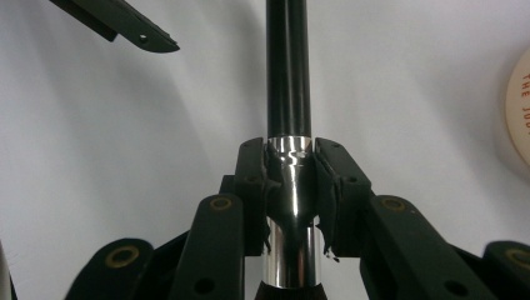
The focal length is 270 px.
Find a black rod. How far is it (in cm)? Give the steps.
Pixel: (288, 60)
Endpoints: (268, 69), (308, 68)
Size in pixels = sqrt((308 - 268)^2 + (69 - 68)^2) = 40 px
Real size: about 1.4 cm
Depth = focal length * real size / size in pixels = 270 * 1.4 / 40 = 9.4 cm
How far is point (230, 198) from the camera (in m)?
0.07
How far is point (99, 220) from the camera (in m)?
0.15
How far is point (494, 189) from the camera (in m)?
0.15
